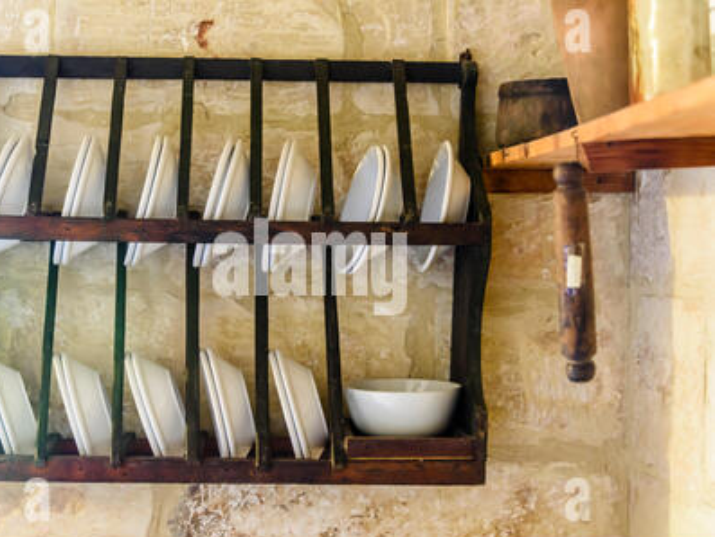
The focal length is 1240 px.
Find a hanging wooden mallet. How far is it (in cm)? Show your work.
Location: (575, 273)
Edge pixels: (568, 164), (580, 381)
Size in pixels = sqrt((580 - 568)**2 + (381 - 164)**2) = 217 px
Physical size ~ 34.5 cm
Distance = focal length * physical size / size in pixels = 1240 * 34.5 / 217 = 197.1 cm
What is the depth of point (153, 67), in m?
2.351
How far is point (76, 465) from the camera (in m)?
2.196
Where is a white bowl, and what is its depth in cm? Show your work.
Location: (402, 406)
Edge pixels: (348, 406), (454, 406)
Size in pixels = 454 - 348 = 106 px
Physical size ~ 19.0 cm
Distance = focal length * physical size / size in pixels = 1240 * 19.0 / 106 = 222.3 cm
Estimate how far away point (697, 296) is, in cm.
213.3
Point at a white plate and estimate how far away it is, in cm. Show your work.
Location: (442, 200)
Edge pixels: (424, 271), (452, 146)
Size in pixels = sqrt((452 - 424)**2 + (271 - 146)**2) = 128 px
Physical size ~ 23.0 cm
Distance = focal length * physical size / size in pixels = 1240 * 23.0 / 128 = 222.8 cm
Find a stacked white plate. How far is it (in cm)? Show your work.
Location: (157, 195)
Edge pixels: (134, 265), (168, 137)
Size in pixels = sqrt((168 - 134)**2 + (265 - 137)**2) = 132 px
Physical size ~ 23.7 cm
Distance = focal length * physical size / size in pixels = 1240 * 23.7 / 132 = 222.6 cm
